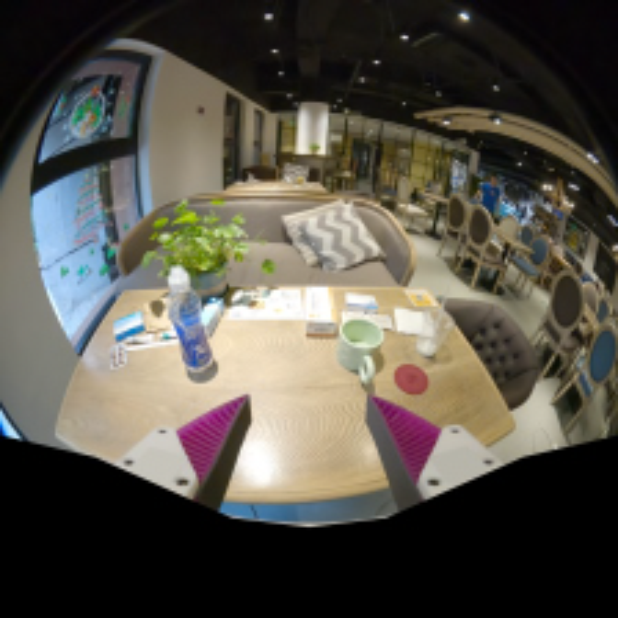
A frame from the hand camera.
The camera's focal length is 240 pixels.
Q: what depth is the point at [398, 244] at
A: 133.4 cm
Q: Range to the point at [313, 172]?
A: 377.8 cm
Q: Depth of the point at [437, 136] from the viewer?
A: 453.7 cm
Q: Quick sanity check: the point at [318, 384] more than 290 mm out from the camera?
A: Yes
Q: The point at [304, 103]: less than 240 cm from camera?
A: No
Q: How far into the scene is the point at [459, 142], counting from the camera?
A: 430.8 cm
